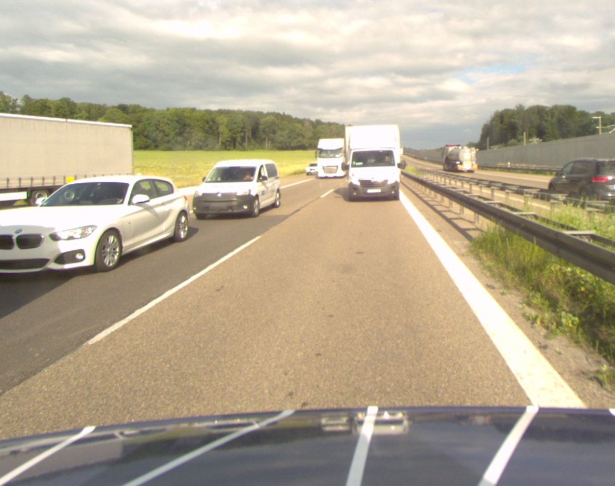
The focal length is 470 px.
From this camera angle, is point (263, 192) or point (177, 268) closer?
point (177, 268)

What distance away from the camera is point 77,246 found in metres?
7.08

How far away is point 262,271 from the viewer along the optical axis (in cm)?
784

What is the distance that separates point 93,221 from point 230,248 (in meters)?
2.81

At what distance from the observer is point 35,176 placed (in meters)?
22.8

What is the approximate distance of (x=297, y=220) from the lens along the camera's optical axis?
46.0 ft

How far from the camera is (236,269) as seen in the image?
804cm

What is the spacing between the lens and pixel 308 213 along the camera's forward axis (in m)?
15.8

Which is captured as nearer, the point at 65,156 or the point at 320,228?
the point at 320,228

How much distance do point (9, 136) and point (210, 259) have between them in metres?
17.2

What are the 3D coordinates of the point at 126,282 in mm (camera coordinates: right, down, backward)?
(-2610, 532, -7661)

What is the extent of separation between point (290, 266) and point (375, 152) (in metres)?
11.7

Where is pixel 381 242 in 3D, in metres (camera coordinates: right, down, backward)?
(1.60, -0.03, -9.80)

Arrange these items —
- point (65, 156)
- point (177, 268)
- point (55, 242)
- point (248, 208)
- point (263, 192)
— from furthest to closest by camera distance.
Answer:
point (65, 156) → point (263, 192) → point (248, 208) → point (177, 268) → point (55, 242)

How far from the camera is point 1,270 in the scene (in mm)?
7044

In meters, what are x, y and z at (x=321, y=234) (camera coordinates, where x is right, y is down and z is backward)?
(0.40, -0.22, -11.20)

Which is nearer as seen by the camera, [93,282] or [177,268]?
[93,282]

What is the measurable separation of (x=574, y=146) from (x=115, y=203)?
56.7m

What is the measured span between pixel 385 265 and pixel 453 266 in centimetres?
108

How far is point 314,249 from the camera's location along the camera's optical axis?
9.46 m

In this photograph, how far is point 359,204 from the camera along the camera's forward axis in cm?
1826

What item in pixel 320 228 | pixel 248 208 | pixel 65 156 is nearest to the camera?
pixel 320 228

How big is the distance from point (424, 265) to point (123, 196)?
6345 millimetres
